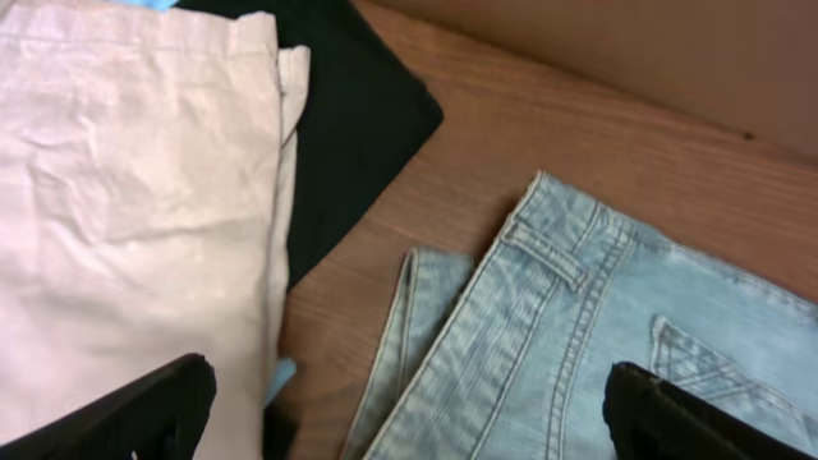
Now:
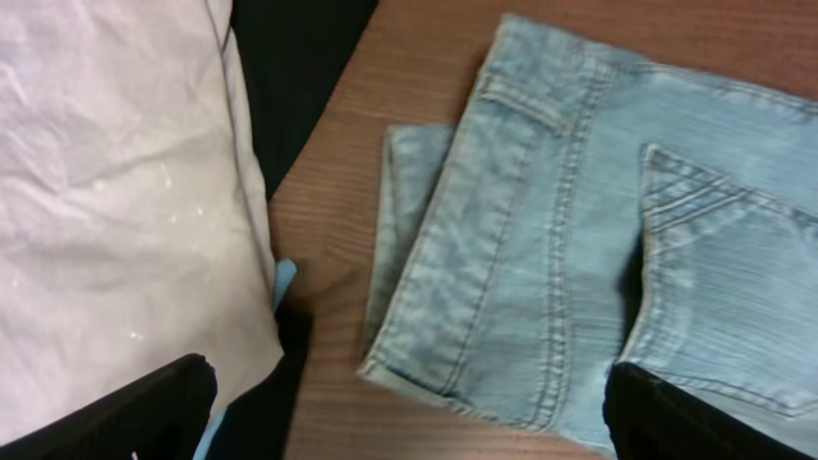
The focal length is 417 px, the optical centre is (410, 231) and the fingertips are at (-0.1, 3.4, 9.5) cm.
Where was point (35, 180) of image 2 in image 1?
[74, 228]
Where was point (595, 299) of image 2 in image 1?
out of view
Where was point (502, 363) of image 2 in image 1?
out of view
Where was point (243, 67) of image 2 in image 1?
[297, 165]
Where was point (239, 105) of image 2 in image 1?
[284, 199]
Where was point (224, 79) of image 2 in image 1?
[277, 173]
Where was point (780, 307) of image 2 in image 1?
out of view
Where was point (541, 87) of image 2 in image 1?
[562, 243]
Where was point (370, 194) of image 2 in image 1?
[384, 309]
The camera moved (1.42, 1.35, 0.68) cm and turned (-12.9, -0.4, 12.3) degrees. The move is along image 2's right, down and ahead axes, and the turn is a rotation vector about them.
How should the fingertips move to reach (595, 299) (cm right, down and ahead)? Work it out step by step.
Same point in image 1: out of view, so can't triangulate
Estimated depth ~ 23.2 cm
Right of the camera = (x - centre x) * depth / focal length = (595 - 410) * 23.2 / 417 = 10.3 cm
Down from the camera = (y - centre y) * depth / focal length = (299 - 231) * 23.2 / 417 = 3.8 cm
From the fingertips = (right, down, depth) - fingertips = (10.3, 3.8, 23.2) - (-0.1, 3.4, 9.5) = (10.4, 0.4, 13.7) cm
Would closing now pinch that exact spot? no
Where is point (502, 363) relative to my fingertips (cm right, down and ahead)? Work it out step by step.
Same point in image 1: out of view, so can't triangulate
Estimated depth ~ 22.9 cm
Right of the camera = (x - centre x) * depth / focal length = (502 - 410) * 22.9 / 417 = 5.1 cm
Down from the camera = (y - centre y) * depth / focal length = (363 - 231) * 22.9 / 417 = 7.2 cm
From the fingertips = (right, down, depth) - fingertips = (5.1, 7.2, 22.9) - (-0.1, 3.4, 9.5) = (5.2, 3.8, 13.4) cm
Would closing now pinch that exact spot? no
